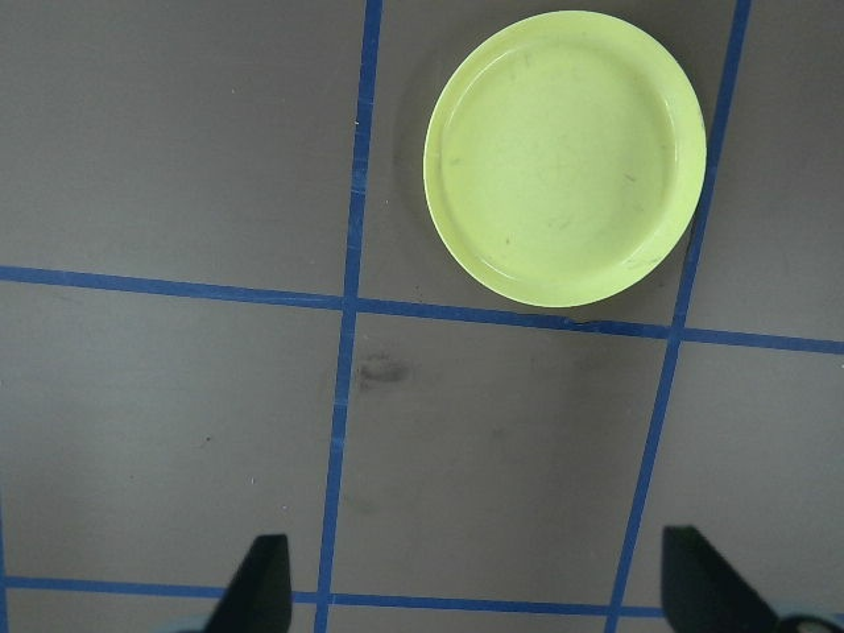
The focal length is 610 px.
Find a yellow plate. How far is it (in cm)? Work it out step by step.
Position in the image: (567, 139)
Edges: (440, 96), (689, 221)
Span in pixels = sqrt((689 - 440)**2 + (221 - 96)**2) = 279 px
True span ~ 18.5 cm
Depth = focal length * true span / span in pixels = 610 * 18.5 / 279 = 40.4 cm
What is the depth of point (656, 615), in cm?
50.6
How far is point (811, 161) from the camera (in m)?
0.42
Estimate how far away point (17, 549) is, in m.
0.45
